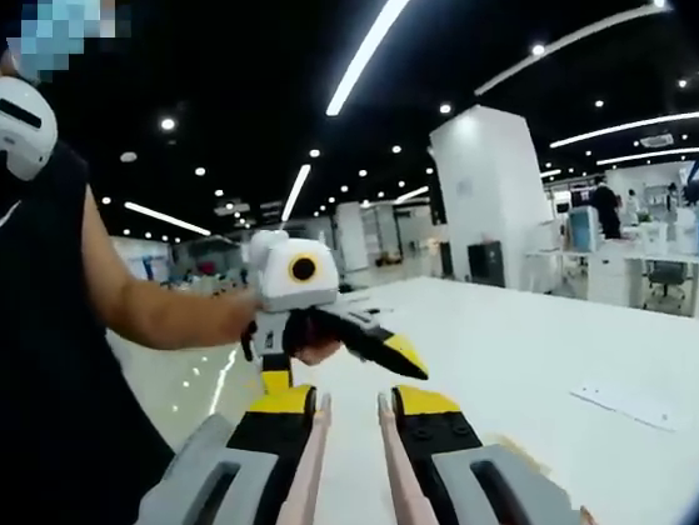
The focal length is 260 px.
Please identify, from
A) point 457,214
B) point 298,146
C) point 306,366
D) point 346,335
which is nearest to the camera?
point 346,335

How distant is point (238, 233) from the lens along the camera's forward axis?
18.354 feet

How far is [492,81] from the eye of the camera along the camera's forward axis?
2.121 m

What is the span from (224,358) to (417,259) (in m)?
3.877

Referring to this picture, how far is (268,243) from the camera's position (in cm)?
26.2

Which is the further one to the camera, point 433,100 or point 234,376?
point 433,100

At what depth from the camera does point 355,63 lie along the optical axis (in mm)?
1701

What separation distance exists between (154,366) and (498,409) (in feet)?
13.198

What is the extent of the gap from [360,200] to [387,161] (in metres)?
1.197

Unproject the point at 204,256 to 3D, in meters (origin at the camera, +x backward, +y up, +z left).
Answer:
(-5.576, 0.158, 3.404)

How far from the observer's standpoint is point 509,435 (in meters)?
0.337

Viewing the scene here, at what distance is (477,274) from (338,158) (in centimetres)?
291.7

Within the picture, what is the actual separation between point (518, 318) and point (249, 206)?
5.609 meters

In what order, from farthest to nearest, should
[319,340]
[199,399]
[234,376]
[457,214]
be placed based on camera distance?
1. [457,214]
2. [234,376]
3. [199,399]
4. [319,340]

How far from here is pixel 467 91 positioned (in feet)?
8.158

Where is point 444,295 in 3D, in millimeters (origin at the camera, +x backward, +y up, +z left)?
(-1412, -184, -532)

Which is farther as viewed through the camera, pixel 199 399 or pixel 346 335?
pixel 199 399

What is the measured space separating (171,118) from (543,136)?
5.662 metres

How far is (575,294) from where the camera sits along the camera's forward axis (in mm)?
2093

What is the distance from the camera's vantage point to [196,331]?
315 millimetres

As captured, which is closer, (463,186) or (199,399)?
(199,399)

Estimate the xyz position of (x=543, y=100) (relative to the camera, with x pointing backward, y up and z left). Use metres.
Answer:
(-2.367, 2.249, -2.600)

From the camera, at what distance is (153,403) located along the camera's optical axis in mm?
1850
